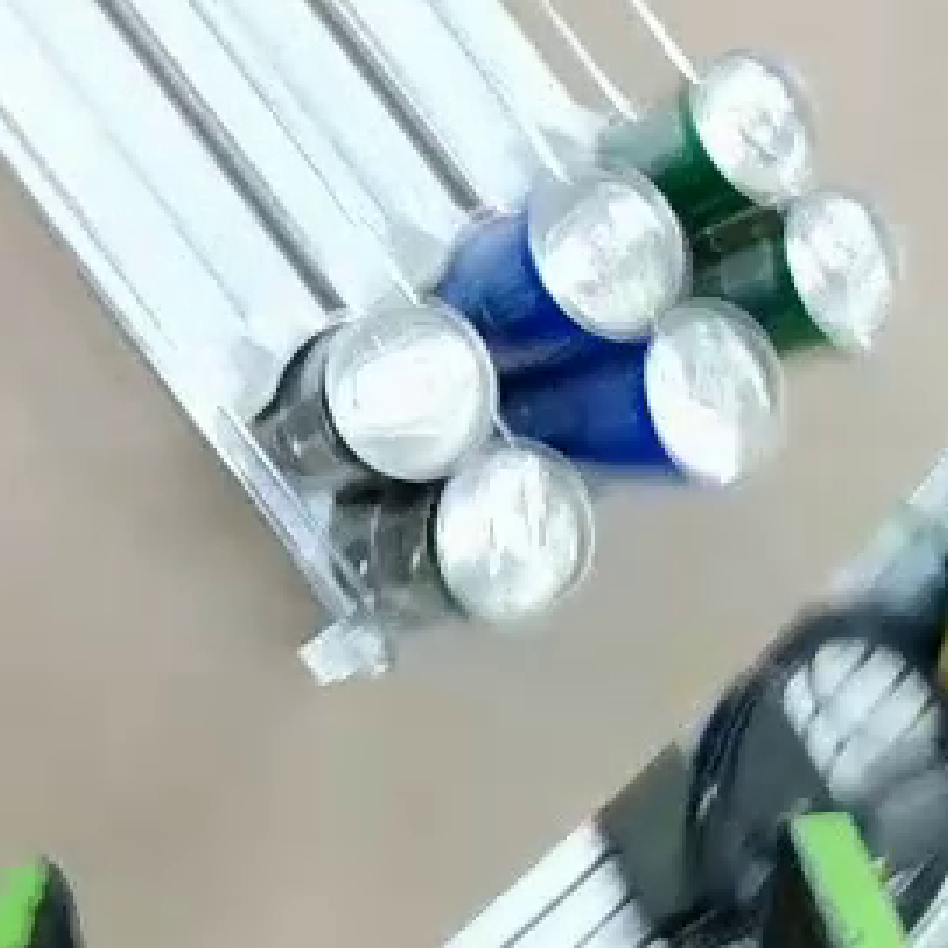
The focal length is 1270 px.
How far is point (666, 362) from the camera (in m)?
0.37
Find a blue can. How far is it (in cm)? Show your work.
Position in the image: (557, 278)
Endpoints: (528, 206), (609, 346)
Size in the image = sqrt((609 - 528)^2 + (346 - 206)^2) = 162 px
Physical size: about 4.8 cm
Depth = focal length * physical size / size in the image = 1270 * 4.8 / 162 = 37.6 cm
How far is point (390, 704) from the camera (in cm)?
49.3
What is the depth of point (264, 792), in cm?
47.8
